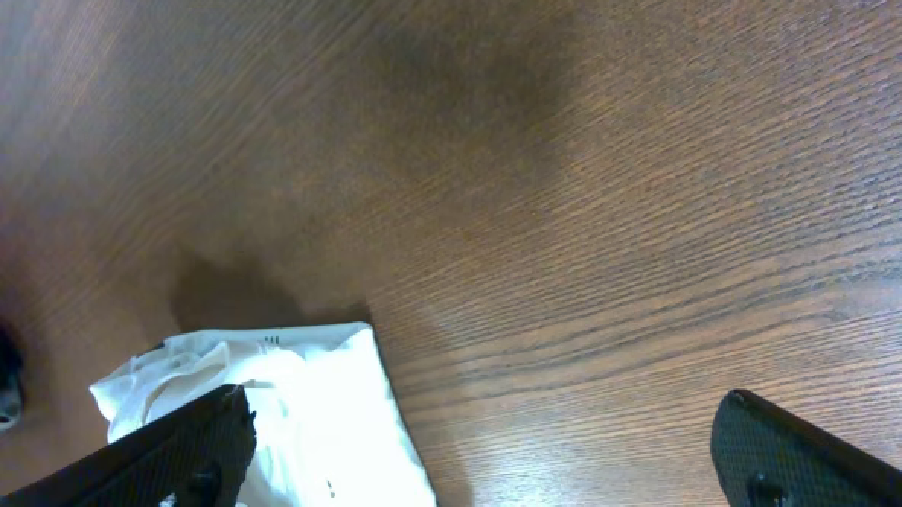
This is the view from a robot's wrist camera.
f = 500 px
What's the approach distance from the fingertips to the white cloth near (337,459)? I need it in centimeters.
Roughly 12.5cm

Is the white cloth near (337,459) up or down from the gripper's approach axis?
Down

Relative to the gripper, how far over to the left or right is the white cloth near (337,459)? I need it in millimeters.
82mm left

